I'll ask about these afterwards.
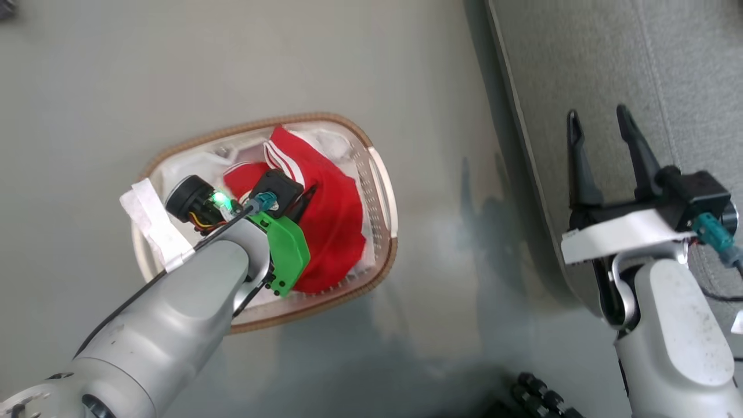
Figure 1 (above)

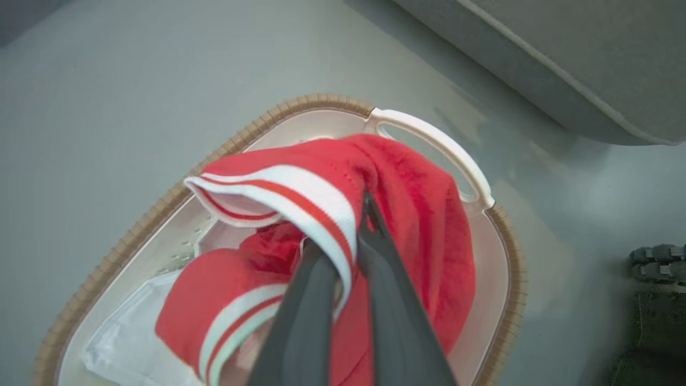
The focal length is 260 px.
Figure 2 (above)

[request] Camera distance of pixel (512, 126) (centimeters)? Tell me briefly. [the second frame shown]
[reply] Close to 42.3 cm.
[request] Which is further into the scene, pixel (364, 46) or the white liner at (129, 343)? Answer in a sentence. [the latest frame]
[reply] Pixel (364, 46) is the farther one.
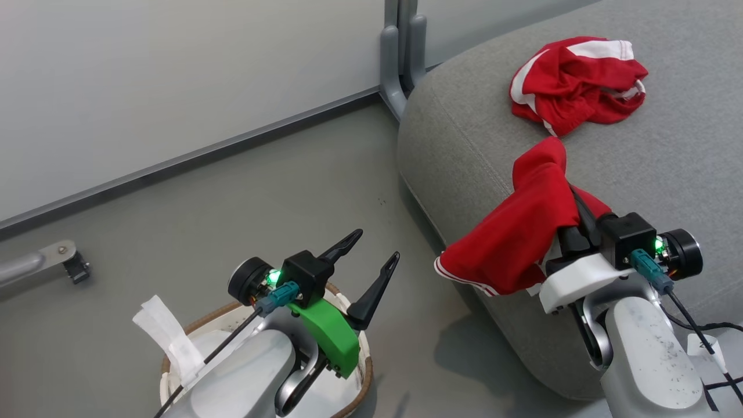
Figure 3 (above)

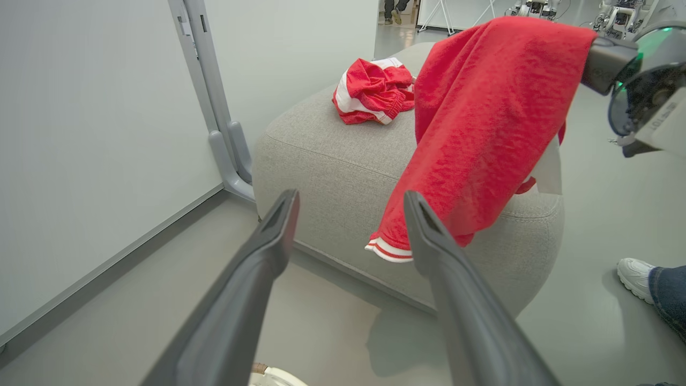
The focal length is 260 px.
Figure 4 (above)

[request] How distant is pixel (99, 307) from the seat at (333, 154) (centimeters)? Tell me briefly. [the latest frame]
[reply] Approximately 61.4 cm.
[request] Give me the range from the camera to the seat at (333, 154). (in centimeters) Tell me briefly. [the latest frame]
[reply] Close to 44.2 cm.
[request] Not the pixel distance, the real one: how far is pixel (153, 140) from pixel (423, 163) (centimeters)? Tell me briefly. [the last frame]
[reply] Approximately 59.7 cm.
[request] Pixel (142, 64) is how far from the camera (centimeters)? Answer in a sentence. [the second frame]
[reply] Pixel (142, 64) sits about 36.2 cm away.
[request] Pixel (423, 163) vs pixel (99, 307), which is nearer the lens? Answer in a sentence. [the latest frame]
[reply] Pixel (423, 163) sits closer.
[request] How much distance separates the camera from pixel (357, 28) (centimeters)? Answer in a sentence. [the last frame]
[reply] I'd say 116.5 cm.
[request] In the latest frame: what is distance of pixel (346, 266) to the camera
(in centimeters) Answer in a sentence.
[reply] Pixel (346, 266) sits about 51.9 cm away.
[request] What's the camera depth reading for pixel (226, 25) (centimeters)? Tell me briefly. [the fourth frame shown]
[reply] Somewhere near 63.1 cm.
